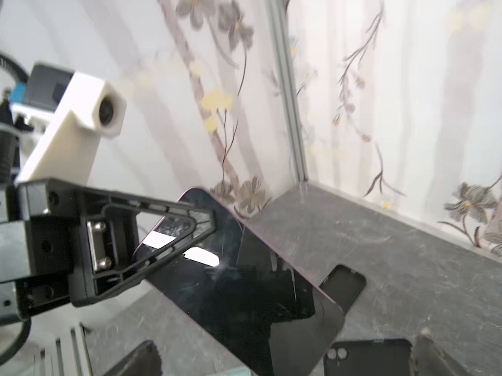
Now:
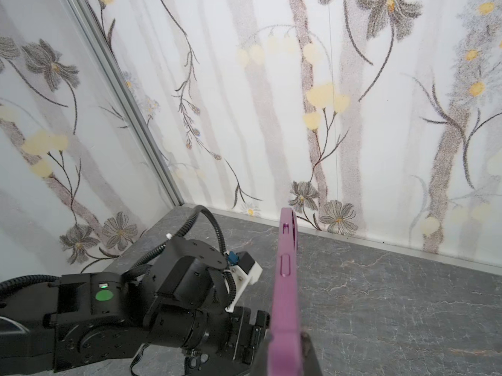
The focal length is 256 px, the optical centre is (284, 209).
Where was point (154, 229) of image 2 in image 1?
[281, 201]
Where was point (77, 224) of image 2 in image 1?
[223, 181]
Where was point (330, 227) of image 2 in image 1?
[497, 247]
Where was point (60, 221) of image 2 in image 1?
[213, 175]
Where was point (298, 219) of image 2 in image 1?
[449, 227]
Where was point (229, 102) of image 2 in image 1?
[410, 77]
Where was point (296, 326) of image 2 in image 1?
moved
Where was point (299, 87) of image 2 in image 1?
out of view
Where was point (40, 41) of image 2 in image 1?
[232, 0]
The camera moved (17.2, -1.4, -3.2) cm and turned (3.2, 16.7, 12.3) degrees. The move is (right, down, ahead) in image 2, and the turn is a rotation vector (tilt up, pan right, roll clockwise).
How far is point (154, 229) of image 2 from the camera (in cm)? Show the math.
In image 1: (281, 201)
Lens distortion: small
Corrected for the turn = (281, 201) rotated by (-3.2, -16.7, -12.3) degrees = (204, 224)
Shift in x = 204 - 154 = 50 px
Pixels from centre = 204 - 284 = -80 px
Depth = (focal length * move right - pixels from centre * move ahead) / shift = (256 * 17.2 - (-80) * (-3.2)) / 50 = (4403.2 - 256) / 50 = 4147.2 / 50 = 82.9 cm
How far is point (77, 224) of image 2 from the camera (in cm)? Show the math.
In image 1: (223, 181)
Lens distortion: small
Corrected for the turn = (223, 181) rotated by (-3.2, -16.7, -12.3) degrees = (133, 217)
Shift in x = 133 - 77 = 56 px
Pixels from centre = 133 - 284 = -151 px
Depth = (focal length * move right - pixels from centre * move ahead) / shift = (256 * 17.2 - (-151) * (-3.2)) / 56 = (4403.2 - 483.2) / 56 = 3920 / 56 = 70.0 cm
